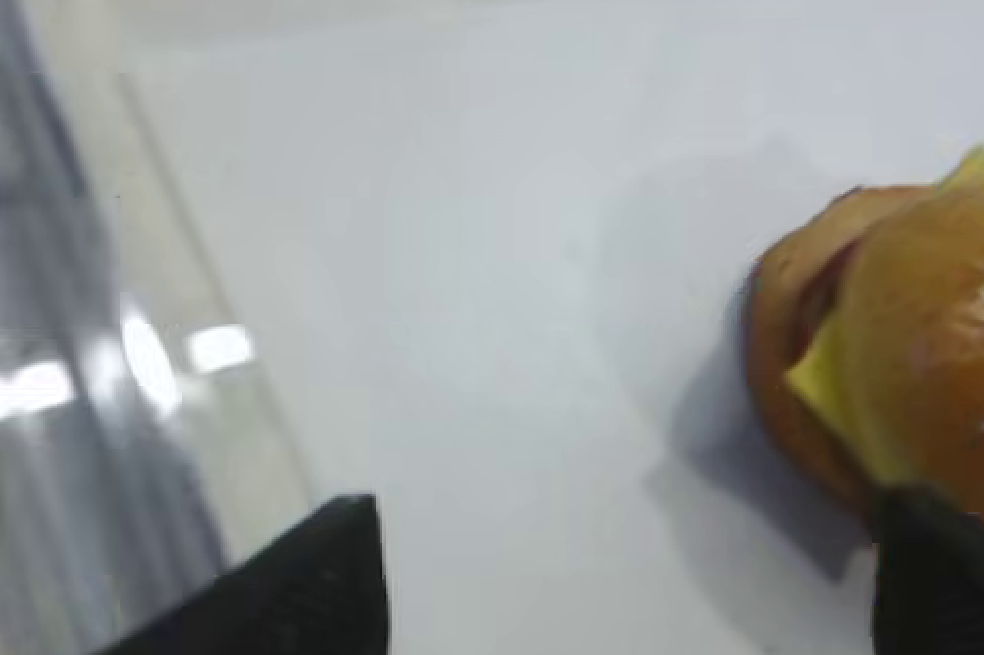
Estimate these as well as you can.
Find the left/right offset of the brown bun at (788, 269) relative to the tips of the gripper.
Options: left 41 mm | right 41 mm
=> right 41 mm
